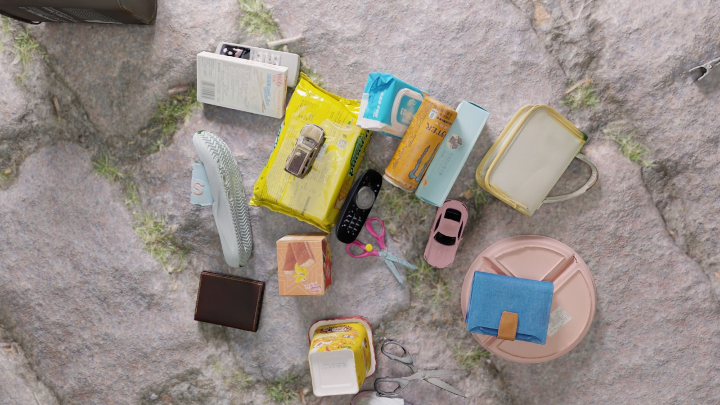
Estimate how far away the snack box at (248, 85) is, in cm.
89.2
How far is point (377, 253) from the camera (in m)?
0.91
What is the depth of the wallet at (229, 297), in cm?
95.0
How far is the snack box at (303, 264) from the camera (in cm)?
88.9
